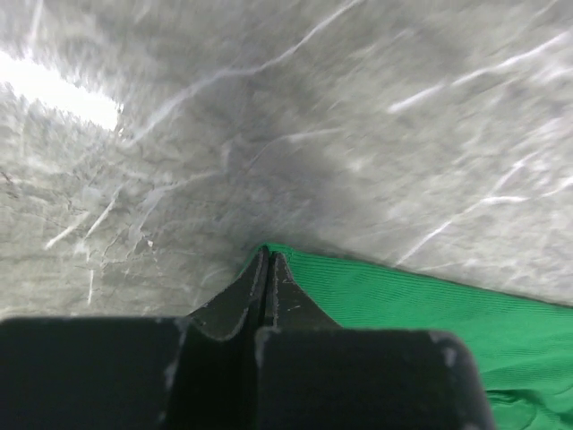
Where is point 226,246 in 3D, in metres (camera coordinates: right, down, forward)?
(-0.027, 0.013, 0.161)

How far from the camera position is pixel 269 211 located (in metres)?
0.157

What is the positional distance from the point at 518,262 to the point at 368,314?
0.108m

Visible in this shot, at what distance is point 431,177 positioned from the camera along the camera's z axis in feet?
0.556

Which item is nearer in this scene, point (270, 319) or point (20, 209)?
point (270, 319)

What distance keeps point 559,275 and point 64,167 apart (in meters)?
0.304

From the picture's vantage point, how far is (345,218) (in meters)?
0.169

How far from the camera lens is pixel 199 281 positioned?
16.8cm

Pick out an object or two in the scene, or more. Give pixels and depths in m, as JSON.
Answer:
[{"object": "green cloth", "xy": [430, 305], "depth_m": 0.217}]

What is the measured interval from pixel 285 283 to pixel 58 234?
9.6cm

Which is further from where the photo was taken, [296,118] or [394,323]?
[394,323]

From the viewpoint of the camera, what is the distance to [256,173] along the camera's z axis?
0.145m

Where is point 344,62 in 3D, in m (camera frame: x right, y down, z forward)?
(0.022, -0.058, 0.130)

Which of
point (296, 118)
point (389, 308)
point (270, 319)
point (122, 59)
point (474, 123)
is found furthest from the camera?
point (389, 308)

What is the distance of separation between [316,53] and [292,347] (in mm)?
118

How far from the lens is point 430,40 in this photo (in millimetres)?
134

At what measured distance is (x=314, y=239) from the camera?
17.2 centimetres

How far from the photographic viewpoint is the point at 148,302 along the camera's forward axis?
167 mm
